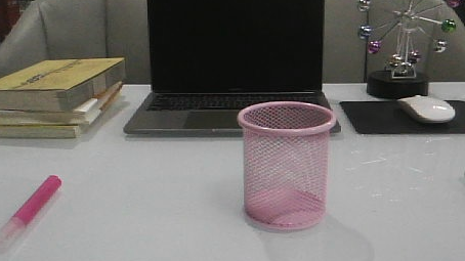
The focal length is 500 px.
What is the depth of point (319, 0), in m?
0.852
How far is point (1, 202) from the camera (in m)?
0.527
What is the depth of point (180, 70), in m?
0.876
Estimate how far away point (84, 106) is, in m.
0.710
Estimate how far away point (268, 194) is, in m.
0.449
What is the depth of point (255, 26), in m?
0.862
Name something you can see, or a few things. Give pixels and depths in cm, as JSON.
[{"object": "pink highlighter pen", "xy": [32, 209], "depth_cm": 48.1}, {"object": "white computer mouse", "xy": [427, 109], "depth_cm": 73.3}, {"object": "middle white book", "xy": [86, 113], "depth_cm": 70.5}, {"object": "ferris wheel desk toy", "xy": [399, 81], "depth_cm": 86.8}, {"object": "pink mesh pen holder", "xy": [286, 143], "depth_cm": 42.7}, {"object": "grey laptop computer", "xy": [224, 42], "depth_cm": 86.9}]
